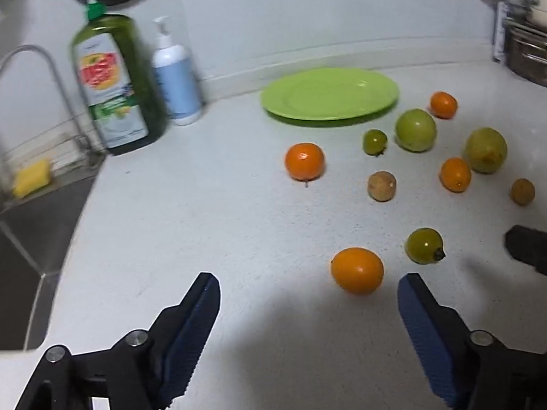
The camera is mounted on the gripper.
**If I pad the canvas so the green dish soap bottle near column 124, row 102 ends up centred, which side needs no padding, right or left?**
Right.

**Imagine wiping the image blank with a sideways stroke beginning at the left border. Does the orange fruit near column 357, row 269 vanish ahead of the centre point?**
No.

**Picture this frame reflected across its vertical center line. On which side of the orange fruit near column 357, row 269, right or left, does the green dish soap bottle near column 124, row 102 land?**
Right.

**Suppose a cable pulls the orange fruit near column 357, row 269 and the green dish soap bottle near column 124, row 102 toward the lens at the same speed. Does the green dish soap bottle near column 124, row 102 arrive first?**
No.

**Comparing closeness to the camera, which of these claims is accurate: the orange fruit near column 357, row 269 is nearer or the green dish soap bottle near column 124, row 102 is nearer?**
The orange fruit is nearer.

